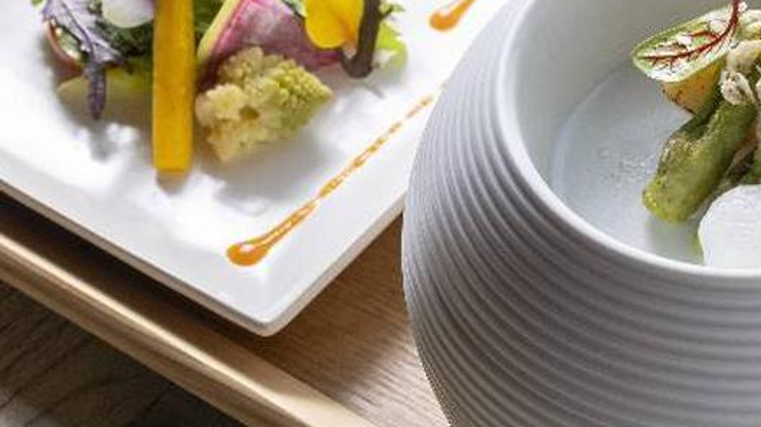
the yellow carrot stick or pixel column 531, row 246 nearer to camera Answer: pixel column 531, row 246
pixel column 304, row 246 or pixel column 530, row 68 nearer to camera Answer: pixel column 530, row 68
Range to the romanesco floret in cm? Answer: approximately 65 cm
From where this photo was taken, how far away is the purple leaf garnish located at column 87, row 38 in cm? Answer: approximately 67 cm
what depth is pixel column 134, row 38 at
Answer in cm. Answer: approximately 67 cm
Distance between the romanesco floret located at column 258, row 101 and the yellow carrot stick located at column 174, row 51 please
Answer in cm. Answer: approximately 3 cm
